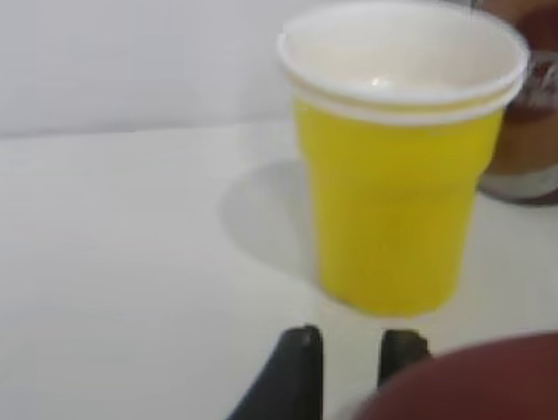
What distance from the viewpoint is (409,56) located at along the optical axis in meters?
0.242

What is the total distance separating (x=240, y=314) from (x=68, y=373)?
0.172ft

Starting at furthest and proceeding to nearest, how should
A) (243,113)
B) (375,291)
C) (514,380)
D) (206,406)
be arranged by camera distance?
(243,113) → (375,291) → (206,406) → (514,380)

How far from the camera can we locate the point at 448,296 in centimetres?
24.2

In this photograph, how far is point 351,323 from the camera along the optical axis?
0.235 m

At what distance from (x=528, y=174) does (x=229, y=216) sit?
0.114 m

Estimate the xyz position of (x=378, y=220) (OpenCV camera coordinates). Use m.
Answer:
(0.029, 0.003, 0.216)

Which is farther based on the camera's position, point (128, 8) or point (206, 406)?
point (128, 8)

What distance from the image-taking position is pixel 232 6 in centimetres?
32.1

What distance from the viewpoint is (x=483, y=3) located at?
26.9cm

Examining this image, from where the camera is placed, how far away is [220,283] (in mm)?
253

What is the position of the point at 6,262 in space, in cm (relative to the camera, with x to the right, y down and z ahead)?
(-9.2, 1.7, 26.6)

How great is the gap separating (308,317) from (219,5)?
5.88 inches

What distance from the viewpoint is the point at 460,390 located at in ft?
0.247

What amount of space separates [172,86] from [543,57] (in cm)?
16.2

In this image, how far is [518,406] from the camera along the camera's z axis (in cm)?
7.1

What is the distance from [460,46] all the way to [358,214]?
0.064m

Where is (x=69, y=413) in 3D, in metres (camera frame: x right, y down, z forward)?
(-0.056, 0.054, 0.210)

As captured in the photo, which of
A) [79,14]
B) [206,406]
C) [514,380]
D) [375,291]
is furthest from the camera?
[79,14]

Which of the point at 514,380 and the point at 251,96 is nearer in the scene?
the point at 514,380

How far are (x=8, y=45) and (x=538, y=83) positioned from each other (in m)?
0.211

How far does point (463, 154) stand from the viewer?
20.0cm
